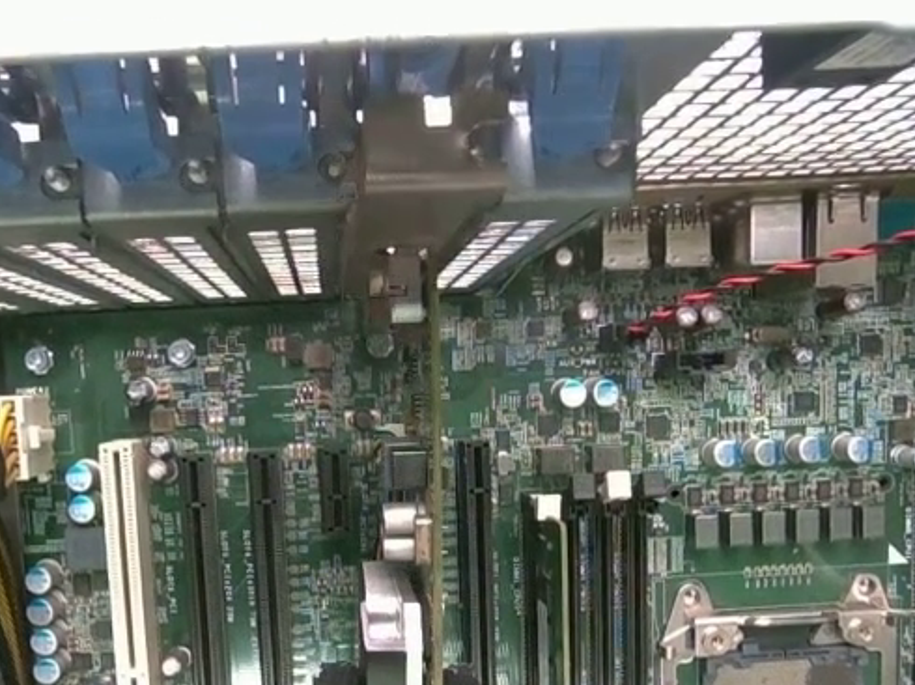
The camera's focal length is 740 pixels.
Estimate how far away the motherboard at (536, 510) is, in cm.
23.0
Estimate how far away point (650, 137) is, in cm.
14.7
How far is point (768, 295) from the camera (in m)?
0.215
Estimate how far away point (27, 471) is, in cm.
19.8
